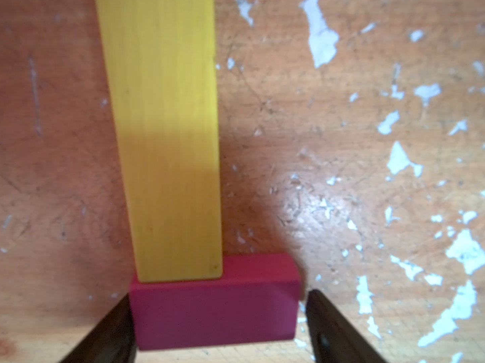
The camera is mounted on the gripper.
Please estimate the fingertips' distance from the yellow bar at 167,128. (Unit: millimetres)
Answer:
72 millimetres.
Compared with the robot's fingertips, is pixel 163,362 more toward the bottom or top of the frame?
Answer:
Bottom.
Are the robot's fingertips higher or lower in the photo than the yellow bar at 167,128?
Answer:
Lower.
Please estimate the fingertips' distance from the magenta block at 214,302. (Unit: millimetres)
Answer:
17 millimetres.
